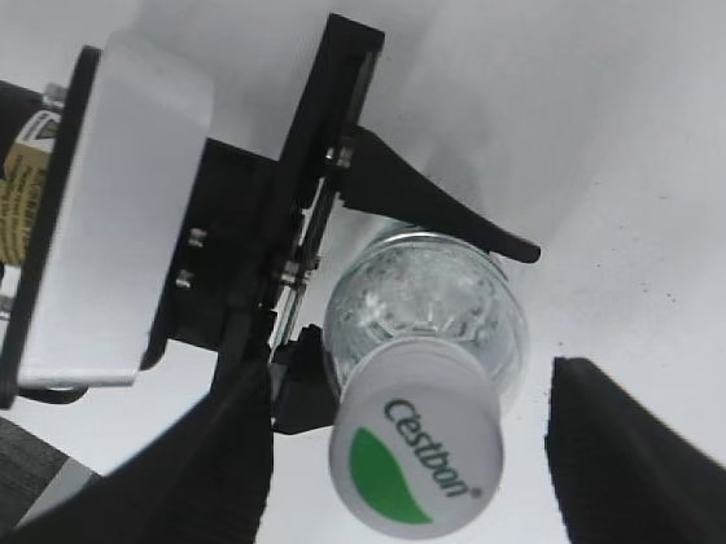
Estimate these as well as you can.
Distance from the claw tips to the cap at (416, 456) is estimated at 0.3 inches.
